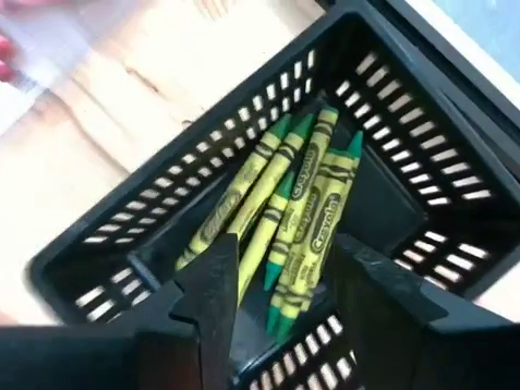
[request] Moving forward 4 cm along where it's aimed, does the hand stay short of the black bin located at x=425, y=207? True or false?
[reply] True.
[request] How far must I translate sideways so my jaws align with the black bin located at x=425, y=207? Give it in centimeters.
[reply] Right 7.1 cm.
